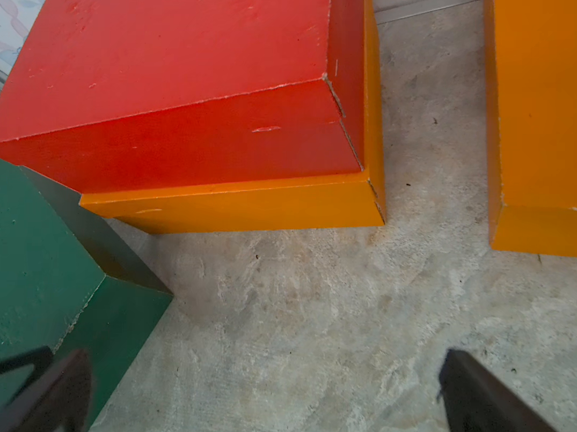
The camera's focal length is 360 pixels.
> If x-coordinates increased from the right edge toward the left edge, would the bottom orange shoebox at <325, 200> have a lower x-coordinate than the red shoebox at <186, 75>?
yes
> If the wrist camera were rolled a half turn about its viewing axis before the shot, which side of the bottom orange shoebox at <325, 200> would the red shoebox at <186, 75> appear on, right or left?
right
